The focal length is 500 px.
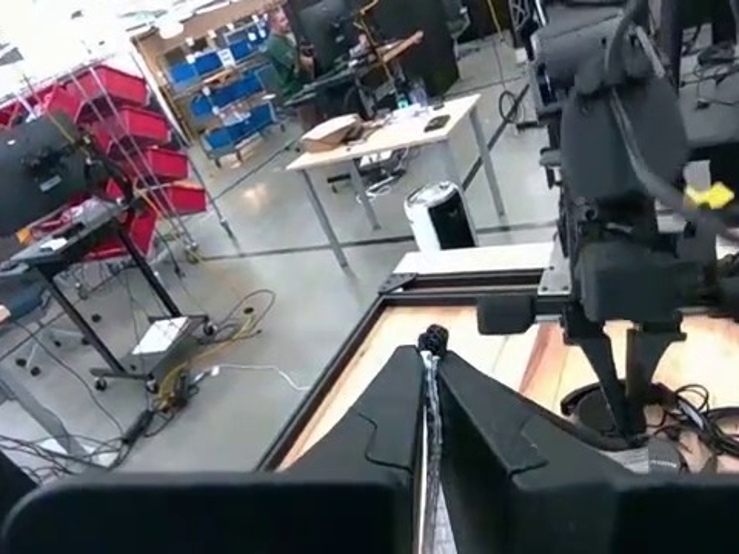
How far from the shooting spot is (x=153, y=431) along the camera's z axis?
2.663 m

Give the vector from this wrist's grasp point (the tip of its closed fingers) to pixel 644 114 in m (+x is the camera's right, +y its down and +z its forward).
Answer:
(0.131, -0.105, 0.148)

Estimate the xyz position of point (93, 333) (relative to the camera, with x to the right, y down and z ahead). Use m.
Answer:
(-1.655, 0.337, 3.007)

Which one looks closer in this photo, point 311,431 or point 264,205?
point 311,431

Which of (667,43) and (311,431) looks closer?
(311,431)

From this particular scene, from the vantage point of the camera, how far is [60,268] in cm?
269.7

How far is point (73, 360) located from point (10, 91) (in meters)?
2.196

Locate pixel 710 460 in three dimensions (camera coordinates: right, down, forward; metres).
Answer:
(0.322, 0.174, 0.457)

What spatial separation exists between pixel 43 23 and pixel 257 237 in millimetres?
2428

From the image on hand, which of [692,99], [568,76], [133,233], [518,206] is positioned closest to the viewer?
[568,76]

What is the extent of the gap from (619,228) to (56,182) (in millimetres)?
3070

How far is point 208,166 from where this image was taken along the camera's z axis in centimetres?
566.3

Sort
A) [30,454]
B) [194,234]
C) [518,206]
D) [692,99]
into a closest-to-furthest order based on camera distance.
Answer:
[692,99]
[30,454]
[518,206]
[194,234]

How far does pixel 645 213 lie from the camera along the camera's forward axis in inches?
11.80

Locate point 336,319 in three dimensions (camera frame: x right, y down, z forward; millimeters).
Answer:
(-192, 248, 2935)

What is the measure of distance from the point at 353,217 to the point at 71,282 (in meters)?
2.577

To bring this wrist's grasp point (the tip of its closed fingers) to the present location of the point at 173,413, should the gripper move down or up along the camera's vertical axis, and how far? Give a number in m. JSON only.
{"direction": "down", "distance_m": 0.729}

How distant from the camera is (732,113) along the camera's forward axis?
104.1 centimetres

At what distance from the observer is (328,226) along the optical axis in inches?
135.11

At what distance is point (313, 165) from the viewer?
3087mm

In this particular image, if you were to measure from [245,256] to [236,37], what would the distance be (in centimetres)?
269.6

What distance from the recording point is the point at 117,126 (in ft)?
13.886

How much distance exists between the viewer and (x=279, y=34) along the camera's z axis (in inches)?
186.14

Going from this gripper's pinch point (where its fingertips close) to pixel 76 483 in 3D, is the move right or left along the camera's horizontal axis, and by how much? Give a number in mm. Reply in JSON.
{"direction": "left", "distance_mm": 33}

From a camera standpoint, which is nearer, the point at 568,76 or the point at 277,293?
the point at 568,76

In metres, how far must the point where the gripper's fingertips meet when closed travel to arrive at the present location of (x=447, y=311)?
0.749

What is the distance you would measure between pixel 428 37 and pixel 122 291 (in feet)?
12.222
